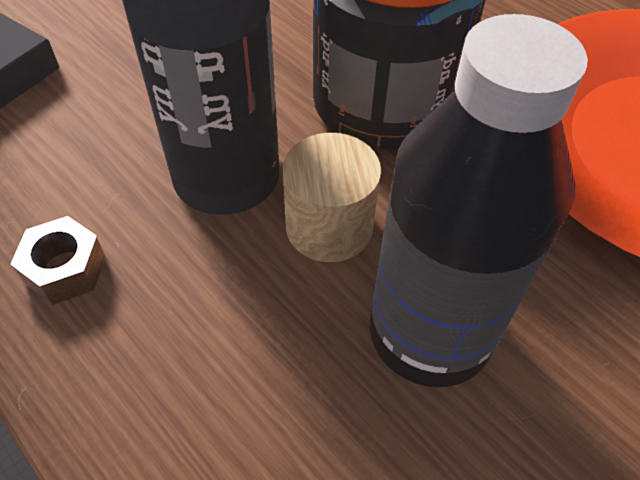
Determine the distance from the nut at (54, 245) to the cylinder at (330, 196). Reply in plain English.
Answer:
The Euclidean distance from the nut at (54, 245) to the cylinder at (330, 196) measures 131 millimetres.
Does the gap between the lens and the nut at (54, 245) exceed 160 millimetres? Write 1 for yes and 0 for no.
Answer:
1
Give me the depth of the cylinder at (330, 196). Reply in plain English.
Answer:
The cylinder at (330, 196) has a depth from the camera of 267 millimetres.
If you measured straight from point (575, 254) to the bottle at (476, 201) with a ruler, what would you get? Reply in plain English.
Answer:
The direct distance between point (575, 254) and the bottle at (476, 201) works out to 152 millimetres.
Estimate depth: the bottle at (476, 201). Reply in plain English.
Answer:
The estimated depth of the bottle at (476, 201) from the camera is 174 millimetres.
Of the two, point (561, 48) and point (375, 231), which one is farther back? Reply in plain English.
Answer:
Between point (561, 48) and point (375, 231), the greater distance from the camera belongs to point (375, 231).
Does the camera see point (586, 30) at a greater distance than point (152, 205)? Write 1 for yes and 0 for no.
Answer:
1
